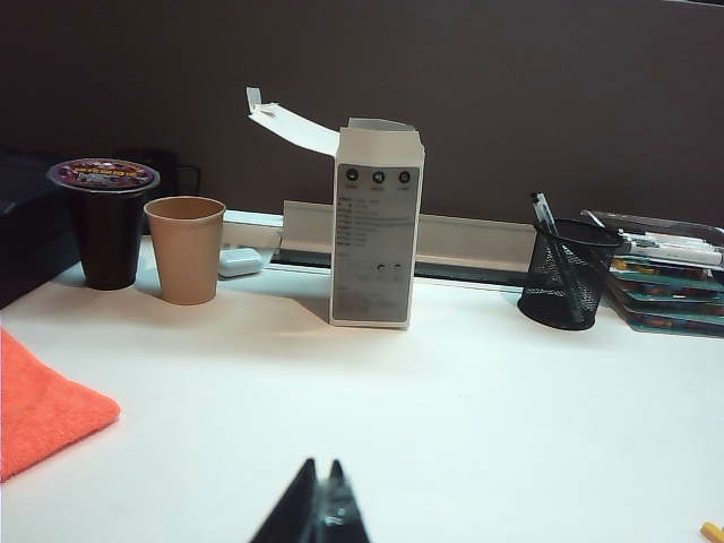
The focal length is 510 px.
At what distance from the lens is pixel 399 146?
438 mm

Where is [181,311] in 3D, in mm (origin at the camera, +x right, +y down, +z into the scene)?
(-187, 38, 506)

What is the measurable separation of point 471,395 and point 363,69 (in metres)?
0.44

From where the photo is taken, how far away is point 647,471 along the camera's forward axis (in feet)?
1.19

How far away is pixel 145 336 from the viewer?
461mm

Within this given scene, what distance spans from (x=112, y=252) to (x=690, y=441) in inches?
21.18

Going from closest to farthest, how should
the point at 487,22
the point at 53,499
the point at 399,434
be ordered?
the point at 53,499, the point at 399,434, the point at 487,22

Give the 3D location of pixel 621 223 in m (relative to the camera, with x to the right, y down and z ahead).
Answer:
(0.327, -0.065, 0.675)

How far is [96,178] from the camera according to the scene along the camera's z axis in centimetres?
49.2

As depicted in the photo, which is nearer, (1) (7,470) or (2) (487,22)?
(1) (7,470)

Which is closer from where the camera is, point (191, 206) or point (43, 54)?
point (191, 206)

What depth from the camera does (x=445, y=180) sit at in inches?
28.19

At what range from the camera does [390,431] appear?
0.38 m

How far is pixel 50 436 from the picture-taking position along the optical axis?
12.90 inches

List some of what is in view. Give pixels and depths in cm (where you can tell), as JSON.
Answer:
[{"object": "yellow letter", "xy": [712, 529]}, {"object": "orange cloth", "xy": [40, 413], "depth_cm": 34.2}]

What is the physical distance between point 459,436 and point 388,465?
0.06 meters

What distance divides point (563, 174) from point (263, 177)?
16.45 inches

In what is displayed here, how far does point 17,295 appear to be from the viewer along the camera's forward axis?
49.7 centimetres
